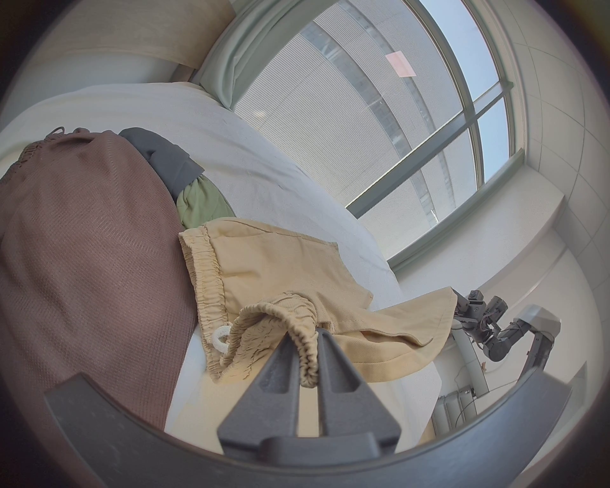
### closer to camera: the surface at (388,108) or the surface at (274,168)?
Options: the surface at (274,168) | the surface at (388,108)
the surface at (274,168)

### Between the surface at (331,248) and the surface at (274,168), what's the distance?
Options: 393 mm | 678 mm
393 mm

### Tell me which of the surface at (298,98) and the surface at (311,231) sits nearer to the lens.
Options: the surface at (311,231) | the surface at (298,98)
the surface at (311,231)

### What is the distance between the camera and the surface at (309,250)?
Options: 221 mm | 400 mm | 122 mm
400 mm

### Checking: how far is the surface at (388,108) from the surface at (311,231)?
Options: 580 mm | 271 mm | 126 mm | 1244 mm
1244 mm

### What is the distance between the camera and the surface at (331,248)?
Options: 524 mm | 353 mm
524 mm

